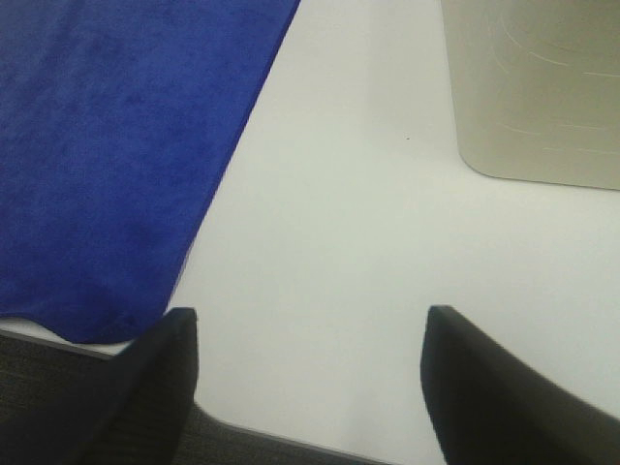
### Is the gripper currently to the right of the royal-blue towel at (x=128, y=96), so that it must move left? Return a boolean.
True

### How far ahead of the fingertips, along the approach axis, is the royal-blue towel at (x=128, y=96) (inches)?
13.9in.

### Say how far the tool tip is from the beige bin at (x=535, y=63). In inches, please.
10.5in.

